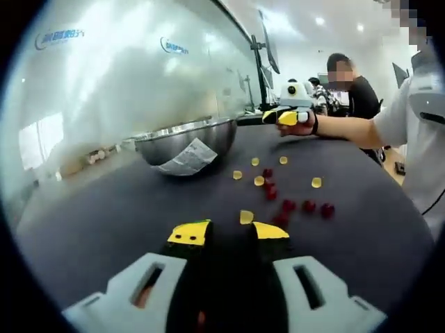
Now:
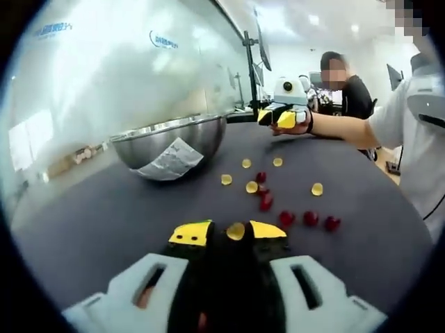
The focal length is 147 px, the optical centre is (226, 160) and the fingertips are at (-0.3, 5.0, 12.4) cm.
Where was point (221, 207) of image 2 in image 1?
[231, 198]
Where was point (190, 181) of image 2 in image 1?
[205, 177]
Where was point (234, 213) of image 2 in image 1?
[242, 202]
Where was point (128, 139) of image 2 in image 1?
[150, 140]
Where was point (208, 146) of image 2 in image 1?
[222, 146]
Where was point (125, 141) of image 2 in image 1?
[147, 141]
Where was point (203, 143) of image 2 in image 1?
[217, 143]
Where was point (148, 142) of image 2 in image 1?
[169, 142]
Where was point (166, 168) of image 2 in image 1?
[185, 164]
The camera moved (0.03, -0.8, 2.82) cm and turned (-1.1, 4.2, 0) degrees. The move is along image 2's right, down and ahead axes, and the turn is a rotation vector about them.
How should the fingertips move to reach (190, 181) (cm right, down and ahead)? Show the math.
Match in image 1: (205, 177)
Lens distortion: small
Corrected for the turn = (205, 177) rotated by (1.1, -4.2, 0) degrees = (194, 174)
Parallax in y = 174 - 181 = -7 px, too small to triangulate
Depth by eye: about 22.9 cm
Right of the camera: about -5.8 cm
Down from the camera: about 3.3 cm
From the fingertips = (right, down, depth) - fingertips = (-5.8, 3.3, 22.9) - (-0.3, 5.0, 12.4) = (-5.5, -1.7, 10.5) cm
Is that point where the fingertips would close? no
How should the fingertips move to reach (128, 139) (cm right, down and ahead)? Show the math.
Match in image 1: (150, 140)
Lens distortion: too large to triangulate
Depth by eye: about 14.2 cm
Right of the camera: about -11.3 cm
Down from the camera: about -2.4 cm
From the fingertips = (right, down, depth) - fingertips = (-11.3, -2.4, 14.2) - (-0.3, 5.0, 12.4) = (-11.0, -7.4, 1.8) cm
Is that point where the fingertips would close? no
